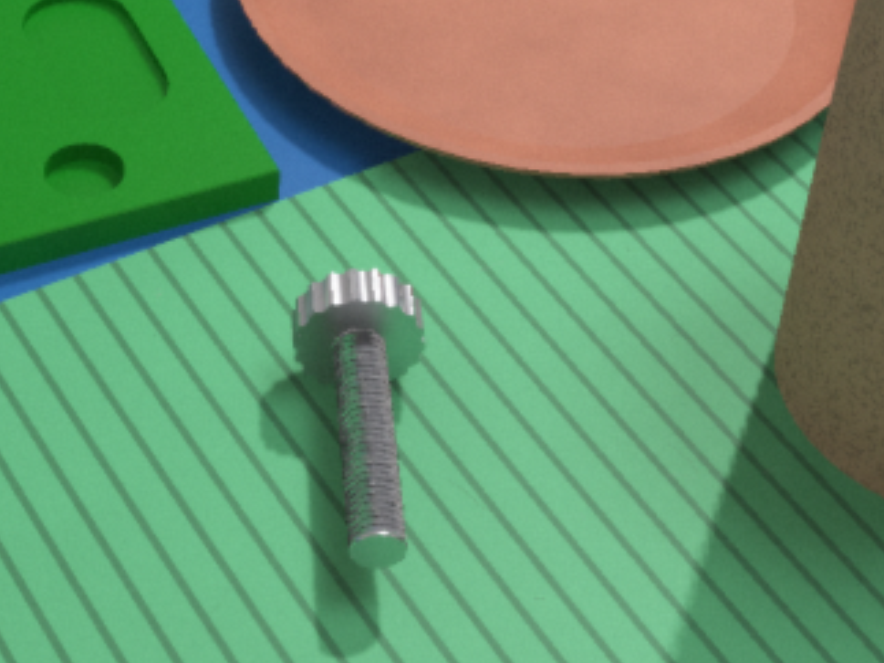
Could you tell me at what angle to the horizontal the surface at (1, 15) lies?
0°

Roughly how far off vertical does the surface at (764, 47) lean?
90°

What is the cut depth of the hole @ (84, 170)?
0.6 cm

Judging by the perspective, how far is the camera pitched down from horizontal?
46°

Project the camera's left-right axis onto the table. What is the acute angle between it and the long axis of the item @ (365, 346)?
85°

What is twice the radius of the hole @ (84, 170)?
1.9 cm

